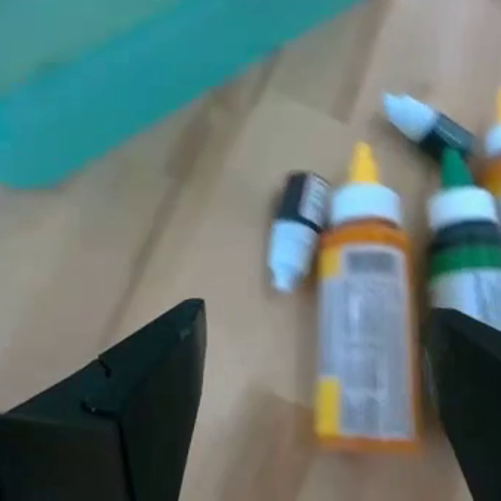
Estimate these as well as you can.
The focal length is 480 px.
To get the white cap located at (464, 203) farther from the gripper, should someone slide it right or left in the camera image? right
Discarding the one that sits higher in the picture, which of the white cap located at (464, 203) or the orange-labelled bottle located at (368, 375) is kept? the orange-labelled bottle
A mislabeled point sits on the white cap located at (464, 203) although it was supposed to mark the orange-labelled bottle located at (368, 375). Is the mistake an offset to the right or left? right
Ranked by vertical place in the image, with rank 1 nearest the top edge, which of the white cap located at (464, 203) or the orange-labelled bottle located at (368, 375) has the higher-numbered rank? the orange-labelled bottle
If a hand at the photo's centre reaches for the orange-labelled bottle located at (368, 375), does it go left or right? right
